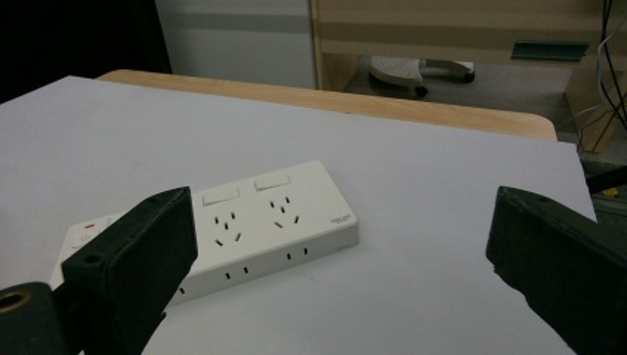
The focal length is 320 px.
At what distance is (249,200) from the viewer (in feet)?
0.852

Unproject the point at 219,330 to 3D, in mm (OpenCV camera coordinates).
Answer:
(-59, 97, 202)

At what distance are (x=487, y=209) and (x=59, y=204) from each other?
0.397 meters

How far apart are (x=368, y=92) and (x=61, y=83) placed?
1476 millimetres

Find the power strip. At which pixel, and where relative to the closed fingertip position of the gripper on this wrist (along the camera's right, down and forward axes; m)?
[244, 228], offset (-0.059, 0.031, 0.124)

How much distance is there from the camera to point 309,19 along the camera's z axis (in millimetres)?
1389

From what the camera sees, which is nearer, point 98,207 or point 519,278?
point 519,278

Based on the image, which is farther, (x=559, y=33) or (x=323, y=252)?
(x=559, y=33)

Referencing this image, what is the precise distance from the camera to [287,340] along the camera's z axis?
194mm

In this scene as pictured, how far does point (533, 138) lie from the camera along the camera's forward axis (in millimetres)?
336

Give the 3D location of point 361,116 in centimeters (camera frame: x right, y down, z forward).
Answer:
(6.1, -7.6, 40.3)

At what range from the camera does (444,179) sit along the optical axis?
29.7 cm

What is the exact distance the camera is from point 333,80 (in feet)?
5.561

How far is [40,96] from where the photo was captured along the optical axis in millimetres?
542

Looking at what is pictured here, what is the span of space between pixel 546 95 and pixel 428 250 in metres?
1.843

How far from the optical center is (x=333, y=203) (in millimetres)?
250

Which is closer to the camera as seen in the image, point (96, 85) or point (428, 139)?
point (428, 139)

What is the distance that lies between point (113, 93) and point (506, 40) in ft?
4.207
